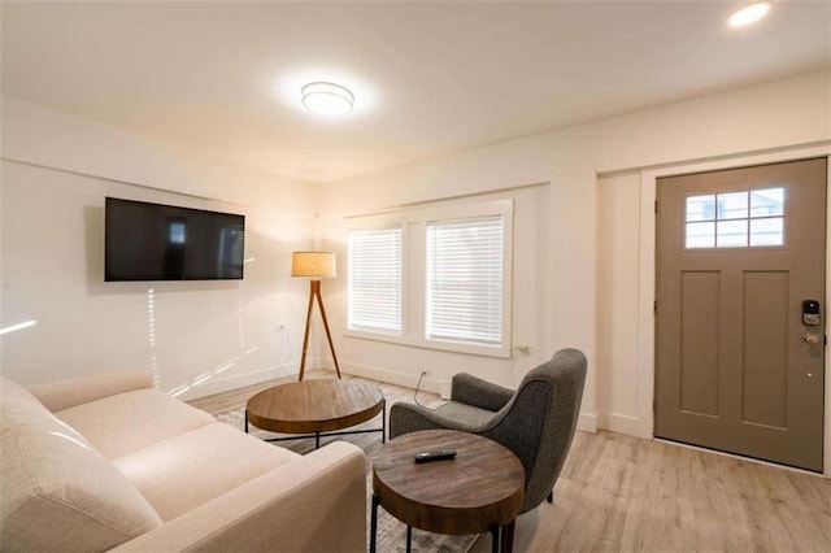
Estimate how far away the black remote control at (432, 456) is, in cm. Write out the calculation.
Opposite edges: (414, 459), (456, 454)
True size across the line of sight ≈ 17.9 cm
Size in the image = √((456 - 414)² + (459 - 454)²) = 42 px
Focal length ≈ 360 px
Depth = focal length × true size / size in the image = 360 × 17.9 / 42 = 153.4 cm
